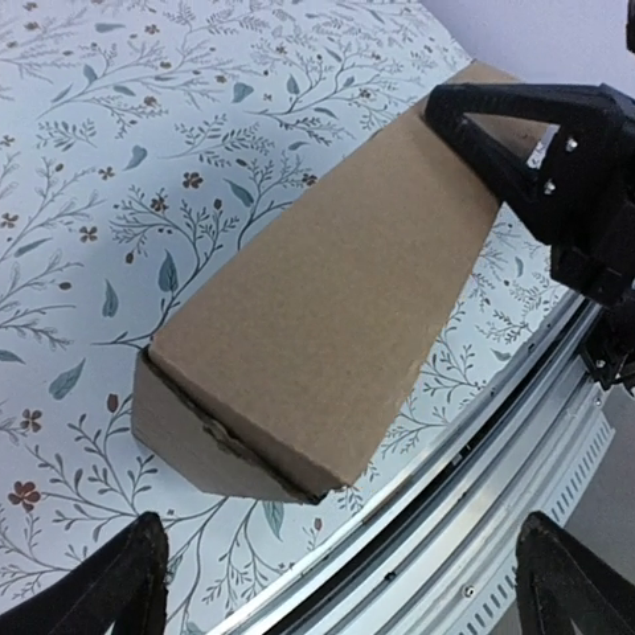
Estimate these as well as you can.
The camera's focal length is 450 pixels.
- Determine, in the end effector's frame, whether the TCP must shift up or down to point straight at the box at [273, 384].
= up
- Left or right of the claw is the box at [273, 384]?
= left
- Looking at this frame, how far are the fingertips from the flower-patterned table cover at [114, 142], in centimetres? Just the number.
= 34.1
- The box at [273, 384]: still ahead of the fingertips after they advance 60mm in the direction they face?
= No
